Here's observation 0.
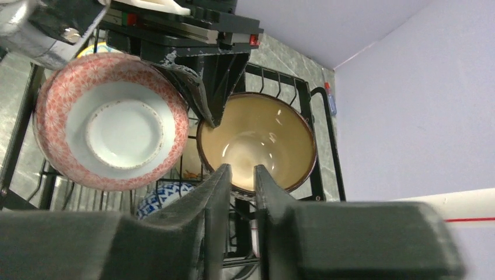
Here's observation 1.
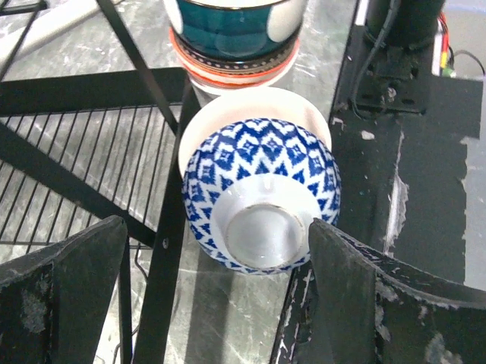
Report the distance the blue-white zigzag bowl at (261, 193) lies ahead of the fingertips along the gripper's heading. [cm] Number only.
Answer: 3.4
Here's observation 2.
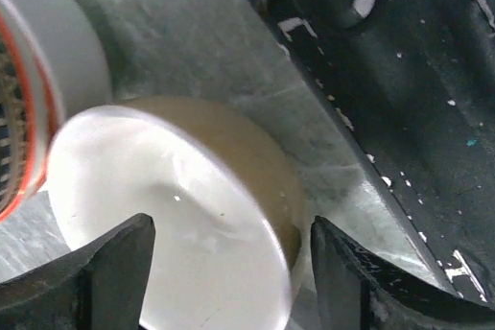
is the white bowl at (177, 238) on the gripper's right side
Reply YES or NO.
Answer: NO.
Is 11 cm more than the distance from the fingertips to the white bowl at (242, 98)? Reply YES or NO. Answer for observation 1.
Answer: NO.
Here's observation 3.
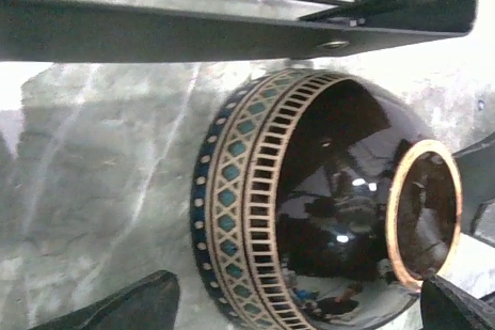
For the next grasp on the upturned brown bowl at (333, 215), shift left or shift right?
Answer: right
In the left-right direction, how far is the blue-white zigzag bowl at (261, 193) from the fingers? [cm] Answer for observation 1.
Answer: right by 2.4
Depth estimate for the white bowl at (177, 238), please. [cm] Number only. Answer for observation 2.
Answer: 21.6
